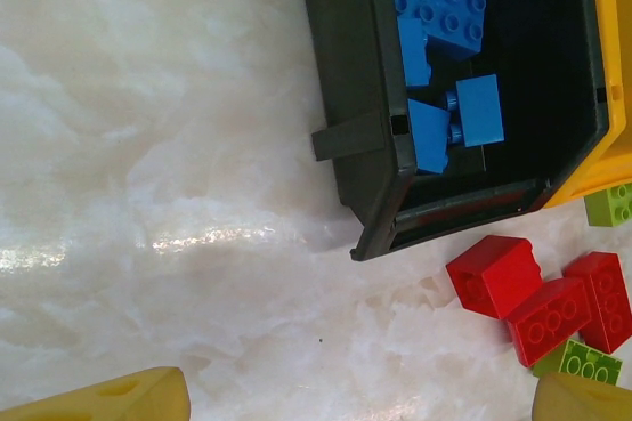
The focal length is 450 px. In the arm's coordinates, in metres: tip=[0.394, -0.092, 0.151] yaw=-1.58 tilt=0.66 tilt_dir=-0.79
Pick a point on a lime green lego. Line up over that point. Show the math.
Lime green lego: at (609, 208)
Going straight down, the gripper lands at: (224, 299)
Error right in the image: about 0.255 m
Error up in the image: about 0.048 m
Image right, in the arm's axes = (cos(yaw), sin(yaw)) = (cos(-1.58), sin(-1.58)) = (-0.009, -1.000)
Image up, in the arm's axes = (-sin(yaw), cos(yaw)) = (1.000, -0.009)
Move = error right * image right + error up * image up = 0.255 * (-0.009, -1.000) + 0.048 * (1.000, -0.009) = (0.046, -0.255) m
Goal = tip + move = (0.394, -0.092) + (0.046, -0.255) = (0.440, -0.347) m
Length of the move = sqrt(0.046^2 + (-0.255)^2) = 0.259 m
Already lined up (within 0.02 m)? 0.259 >= 0.02, so no
